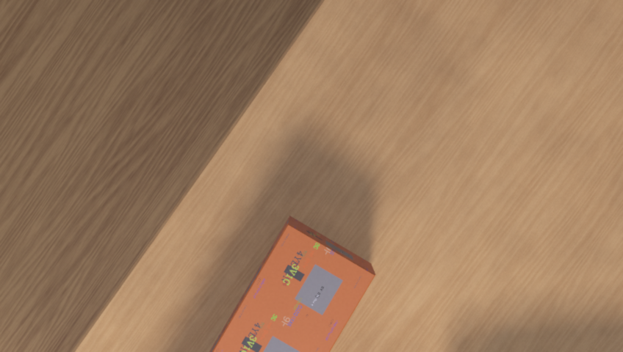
Prompt: What distance is the spot at pixel [309, 255] from the camera at?
a) 83 centimetres
b) 262 centimetres
c) 47 centimetres
d) 148 centimetres
Response: a

Prompt: how far apart the spot at pixel [337, 270] and the spot at pixel [309, 255]
Roughly is fine.
Response: 2 centimetres.

Prompt: From where this photo was taken, how far away is the spot at pixel [282, 268]?
a) 163 centimetres
b) 42 centimetres
c) 83 centimetres
d) 319 centimetres
Response: c

Prompt: Check: the spot at pixel [337, 270] nearer than 160 centimetres to camera?
a) Yes
b) No
Response: a

Prompt: Work out how far the spot at pixel [272, 287] is from the camera's viewpoint.
a) 83 centimetres
b) 122 centimetres
Response: a

